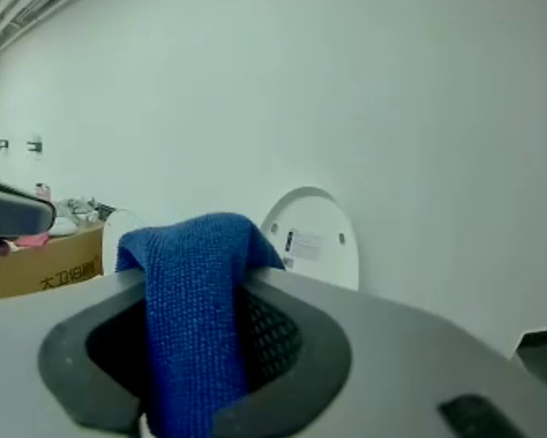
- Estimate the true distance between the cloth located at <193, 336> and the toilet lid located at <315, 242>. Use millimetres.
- 997mm
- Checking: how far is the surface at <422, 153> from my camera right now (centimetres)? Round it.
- 94cm
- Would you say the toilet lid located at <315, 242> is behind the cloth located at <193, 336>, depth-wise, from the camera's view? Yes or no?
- Yes
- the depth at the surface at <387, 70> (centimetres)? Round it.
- 89cm
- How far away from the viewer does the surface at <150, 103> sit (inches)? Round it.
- 47in
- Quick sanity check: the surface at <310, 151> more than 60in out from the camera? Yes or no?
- No
